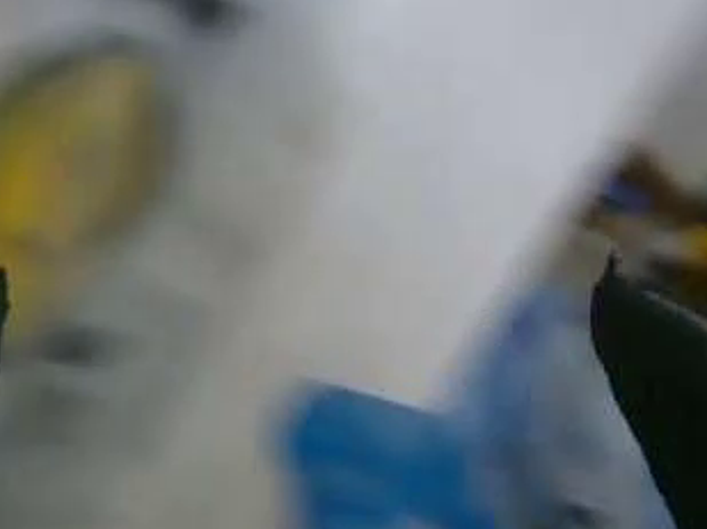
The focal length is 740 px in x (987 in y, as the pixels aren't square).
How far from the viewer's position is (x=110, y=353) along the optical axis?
407 mm

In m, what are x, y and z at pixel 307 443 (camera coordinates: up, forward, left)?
(-0.116, 0.638, 0.040)

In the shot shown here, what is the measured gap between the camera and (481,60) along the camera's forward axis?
1.686 ft

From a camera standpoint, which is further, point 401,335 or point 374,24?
point 401,335

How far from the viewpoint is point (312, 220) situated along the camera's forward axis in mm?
494

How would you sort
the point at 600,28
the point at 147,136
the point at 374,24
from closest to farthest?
the point at 147,136 < the point at 374,24 < the point at 600,28

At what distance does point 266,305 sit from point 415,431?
11.13 inches

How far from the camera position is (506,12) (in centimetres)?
50.4

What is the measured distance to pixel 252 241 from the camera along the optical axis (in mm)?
431

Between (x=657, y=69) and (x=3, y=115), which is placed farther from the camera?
(x=657, y=69)

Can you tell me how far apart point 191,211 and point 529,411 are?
75.8 cm

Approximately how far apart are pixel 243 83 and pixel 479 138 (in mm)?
233

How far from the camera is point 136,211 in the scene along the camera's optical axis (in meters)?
0.363

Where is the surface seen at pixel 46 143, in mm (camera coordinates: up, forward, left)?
(34, 265, 114)

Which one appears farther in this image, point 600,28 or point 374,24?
point 600,28

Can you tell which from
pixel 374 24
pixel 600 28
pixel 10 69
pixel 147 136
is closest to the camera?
pixel 10 69

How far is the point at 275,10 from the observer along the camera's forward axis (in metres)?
0.362

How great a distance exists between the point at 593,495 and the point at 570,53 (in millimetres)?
530

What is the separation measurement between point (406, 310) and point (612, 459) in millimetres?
479

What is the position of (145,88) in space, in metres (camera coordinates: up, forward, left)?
(0.057, 0.312, 0.089)

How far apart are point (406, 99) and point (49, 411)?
10.37 inches

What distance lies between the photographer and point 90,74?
26.5 cm

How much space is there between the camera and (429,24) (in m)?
0.467
